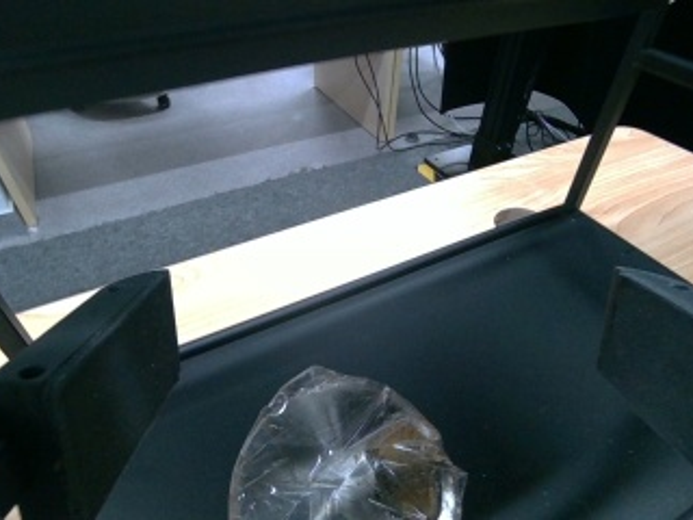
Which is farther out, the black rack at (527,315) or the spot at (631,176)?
The spot at (631,176).
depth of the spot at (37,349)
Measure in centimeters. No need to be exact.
6 cm.
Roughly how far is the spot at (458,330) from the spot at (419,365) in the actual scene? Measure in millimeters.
36 mm.
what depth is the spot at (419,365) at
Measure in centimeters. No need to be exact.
26 cm.
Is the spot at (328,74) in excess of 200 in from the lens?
No.
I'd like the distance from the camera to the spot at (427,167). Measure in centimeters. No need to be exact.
172 cm.
